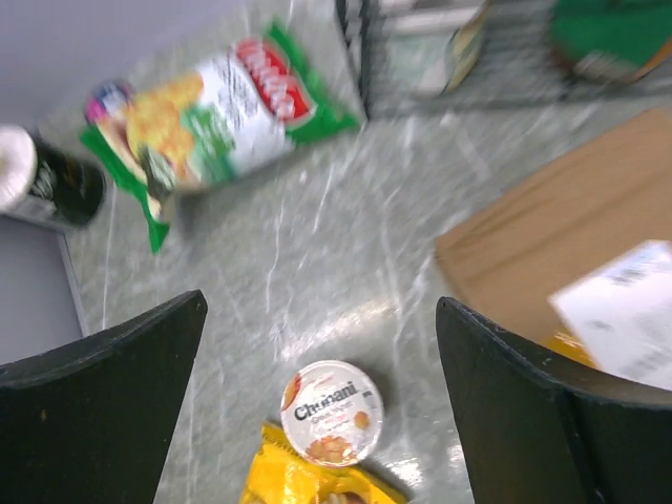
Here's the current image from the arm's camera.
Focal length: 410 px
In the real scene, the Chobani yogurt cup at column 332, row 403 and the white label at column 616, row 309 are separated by 244 millimeters, point to point.
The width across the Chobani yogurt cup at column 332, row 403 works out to 94 millimeters.
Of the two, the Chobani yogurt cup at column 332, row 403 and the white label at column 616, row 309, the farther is the Chobani yogurt cup.
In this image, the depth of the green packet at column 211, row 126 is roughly 410 millimeters.
